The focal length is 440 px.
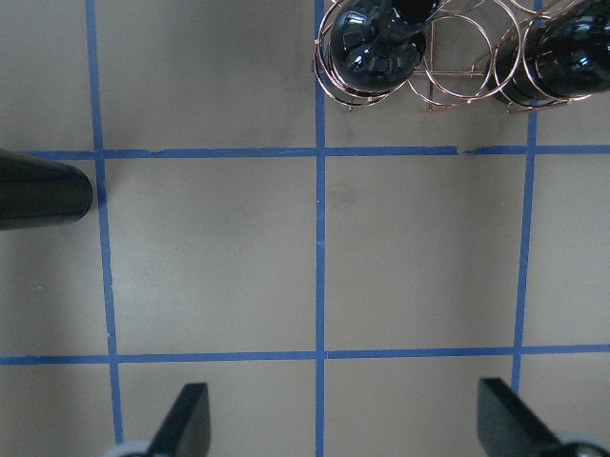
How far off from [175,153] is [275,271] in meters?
0.174

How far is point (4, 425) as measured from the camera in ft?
1.746

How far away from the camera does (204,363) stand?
0.526 meters

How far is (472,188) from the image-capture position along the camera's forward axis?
50.2cm

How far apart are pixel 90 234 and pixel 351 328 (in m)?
0.320

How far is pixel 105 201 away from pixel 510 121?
462 millimetres

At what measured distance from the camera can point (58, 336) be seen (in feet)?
1.695

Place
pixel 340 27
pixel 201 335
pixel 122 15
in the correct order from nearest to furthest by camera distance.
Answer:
1. pixel 340 27
2. pixel 122 15
3. pixel 201 335

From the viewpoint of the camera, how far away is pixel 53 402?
1.736 ft

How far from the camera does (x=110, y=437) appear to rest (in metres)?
0.538

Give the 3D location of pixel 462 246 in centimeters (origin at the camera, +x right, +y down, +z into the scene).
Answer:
(17.7, 2.4, 51.2)

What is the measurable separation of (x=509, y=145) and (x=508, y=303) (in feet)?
0.611

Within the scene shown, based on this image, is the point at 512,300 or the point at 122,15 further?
the point at 512,300

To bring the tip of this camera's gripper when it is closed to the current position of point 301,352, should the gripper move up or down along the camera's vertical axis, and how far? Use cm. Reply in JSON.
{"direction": "down", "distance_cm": 9.3}

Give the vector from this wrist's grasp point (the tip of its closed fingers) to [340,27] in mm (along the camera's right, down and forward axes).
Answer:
(11, -204, 158)

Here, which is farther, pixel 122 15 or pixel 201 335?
pixel 201 335

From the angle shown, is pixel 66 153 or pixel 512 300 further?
pixel 512 300

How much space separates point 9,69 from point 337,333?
46.7 cm

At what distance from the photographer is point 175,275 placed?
0.509m

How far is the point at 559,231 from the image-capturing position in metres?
0.513

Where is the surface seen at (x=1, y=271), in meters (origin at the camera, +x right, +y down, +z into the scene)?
(-0.355, 0.053, 0.503)

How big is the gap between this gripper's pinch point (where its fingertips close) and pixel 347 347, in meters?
0.380

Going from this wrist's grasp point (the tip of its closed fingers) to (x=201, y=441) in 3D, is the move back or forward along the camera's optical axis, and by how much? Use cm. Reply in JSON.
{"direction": "back", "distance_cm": 2.5}

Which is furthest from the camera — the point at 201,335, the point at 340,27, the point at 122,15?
the point at 201,335

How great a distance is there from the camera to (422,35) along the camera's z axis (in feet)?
1.026

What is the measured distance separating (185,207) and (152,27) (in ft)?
0.639

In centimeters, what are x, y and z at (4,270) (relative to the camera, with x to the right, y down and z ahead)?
(-35.2, 5.2, 50.3)
